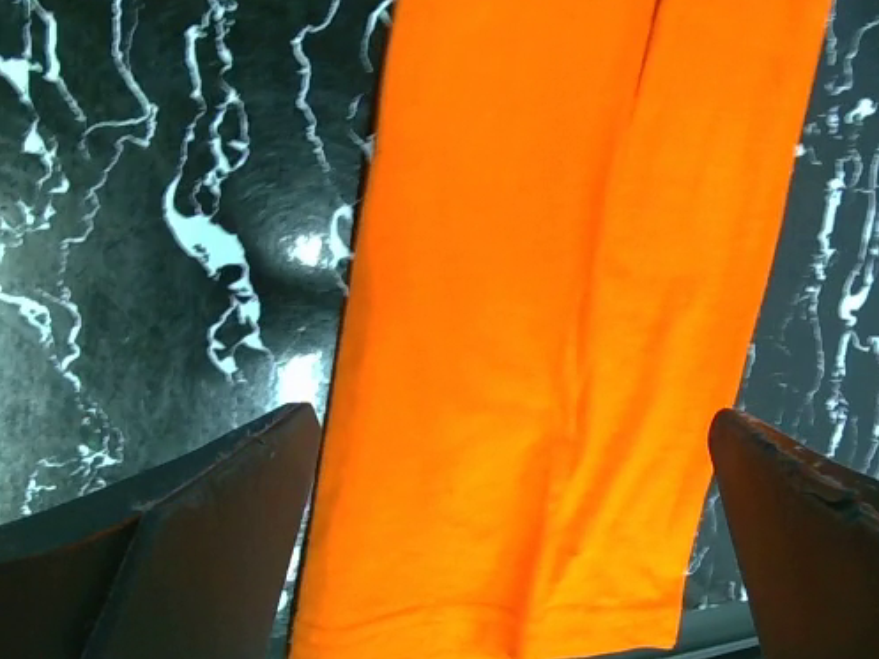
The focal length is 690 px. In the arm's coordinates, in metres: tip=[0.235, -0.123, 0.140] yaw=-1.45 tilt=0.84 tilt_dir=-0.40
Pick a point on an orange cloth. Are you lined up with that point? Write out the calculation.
Orange cloth: pixel (596, 85)
Where the gripper would land if lowered vertically: (352, 341)
Offset right in the picture ~ 0.107 m
Offset up in the picture ~ 0.103 m
Picture right, in the arm's axes = (cos(yaw), sin(yaw)) = (cos(-1.45), sin(-1.45)) = (0.121, -0.993)
Picture up, in the arm's axes = (-sin(yaw), cos(yaw)) = (0.993, 0.121)
Move = offset right * picture right + offset up * picture up = 0.107 * (0.121, -0.993) + 0.103 * (0.993, 0.121) = (0.115, -0.094) m
Goal = tip + move = (0.235, -0.123) + (0.115, -0.094) = (0.350, -0.217) m
Distance to move = sqrt(0.115**2 + (-0.094)**2) = 0.149 m
Lined up (within 0.02 m)? 0.149 >= 0.02, so no
